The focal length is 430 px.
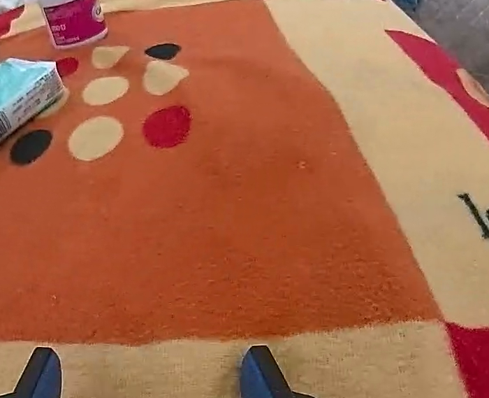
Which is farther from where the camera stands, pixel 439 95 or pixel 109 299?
pixel 439 95

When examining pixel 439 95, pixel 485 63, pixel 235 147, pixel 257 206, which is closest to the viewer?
pixel 257 206

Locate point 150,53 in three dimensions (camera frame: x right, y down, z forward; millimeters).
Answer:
(-63, -104, 289)

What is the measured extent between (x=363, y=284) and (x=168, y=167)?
0.10m

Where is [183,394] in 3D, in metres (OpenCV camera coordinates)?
(-0.016, 0.056, 0.114)

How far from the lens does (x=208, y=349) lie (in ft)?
0.41

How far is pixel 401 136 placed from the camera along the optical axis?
0.20 metres

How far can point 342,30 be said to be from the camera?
305 mm

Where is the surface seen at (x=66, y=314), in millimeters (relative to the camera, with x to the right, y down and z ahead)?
(-61, 40, 137)

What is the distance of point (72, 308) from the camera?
0.454ft

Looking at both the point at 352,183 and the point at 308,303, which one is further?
the point at 352,183

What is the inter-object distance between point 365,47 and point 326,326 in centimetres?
21.8

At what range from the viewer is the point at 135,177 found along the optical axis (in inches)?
7.42

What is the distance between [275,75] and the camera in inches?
9.61

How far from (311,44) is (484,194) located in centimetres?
16.1

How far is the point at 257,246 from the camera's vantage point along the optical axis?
0.502 ft

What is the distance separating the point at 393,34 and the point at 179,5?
0.20 meters

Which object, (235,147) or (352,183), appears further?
(235,147)

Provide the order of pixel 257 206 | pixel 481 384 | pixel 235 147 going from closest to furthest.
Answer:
pixel 481 384
pixel 257 206
pixel 235 147

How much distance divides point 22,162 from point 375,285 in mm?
183

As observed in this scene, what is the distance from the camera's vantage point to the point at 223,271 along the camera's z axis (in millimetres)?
146

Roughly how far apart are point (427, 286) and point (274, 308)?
54 millimetres

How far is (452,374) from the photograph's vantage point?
0.11 meters
